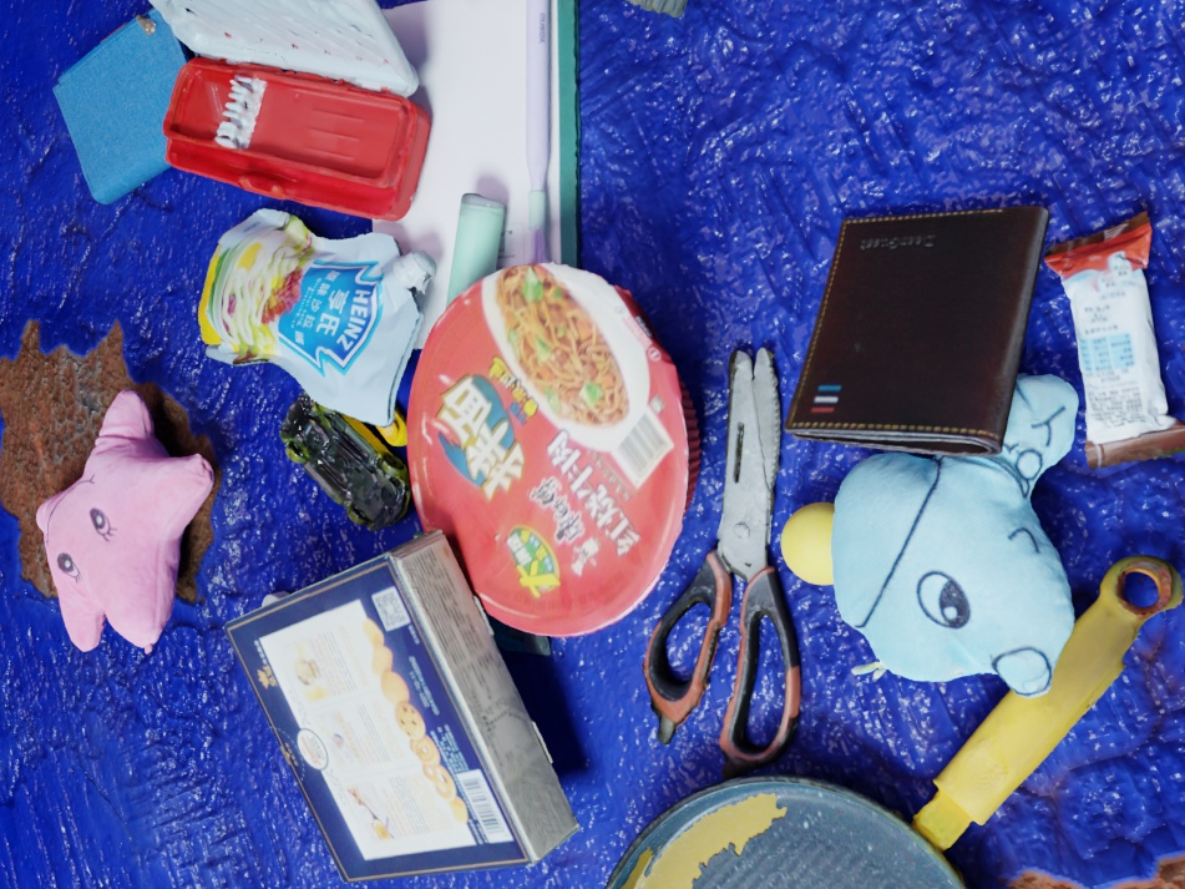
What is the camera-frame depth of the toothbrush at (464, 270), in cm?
67.0
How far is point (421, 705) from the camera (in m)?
0.637
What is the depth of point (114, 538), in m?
0.769
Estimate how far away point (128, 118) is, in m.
0.797
